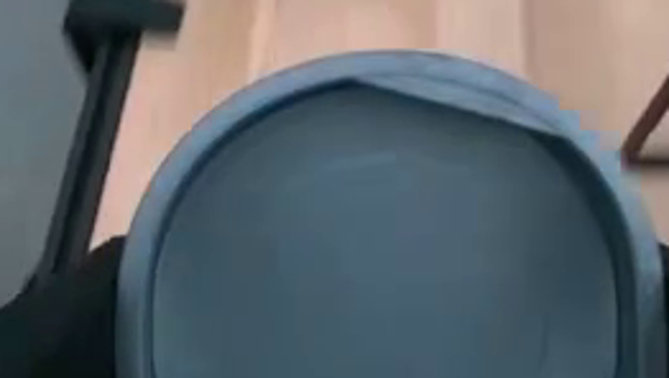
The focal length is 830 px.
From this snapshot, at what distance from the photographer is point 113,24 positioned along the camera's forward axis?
416 mm

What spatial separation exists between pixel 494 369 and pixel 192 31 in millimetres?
354

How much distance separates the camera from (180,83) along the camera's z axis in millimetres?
407

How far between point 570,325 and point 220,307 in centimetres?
3.9

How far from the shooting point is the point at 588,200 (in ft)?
0.307

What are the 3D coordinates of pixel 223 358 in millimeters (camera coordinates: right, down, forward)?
(-12, 18, 92)

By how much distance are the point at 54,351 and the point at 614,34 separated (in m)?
0.397

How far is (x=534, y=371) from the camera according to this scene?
0.094m

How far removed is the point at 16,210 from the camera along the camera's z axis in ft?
4.234

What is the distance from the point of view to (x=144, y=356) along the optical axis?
89 millimetres

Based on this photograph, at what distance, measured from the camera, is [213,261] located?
9.2 centimetres

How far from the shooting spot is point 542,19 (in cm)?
42.5

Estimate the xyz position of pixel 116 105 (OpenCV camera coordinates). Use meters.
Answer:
(-0.108, -0.041, 0.402)

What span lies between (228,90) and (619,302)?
1.075 feet

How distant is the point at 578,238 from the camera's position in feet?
0.307

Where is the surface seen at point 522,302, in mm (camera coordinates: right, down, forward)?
(21, 12, 94)

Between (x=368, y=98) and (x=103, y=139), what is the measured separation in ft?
1.061
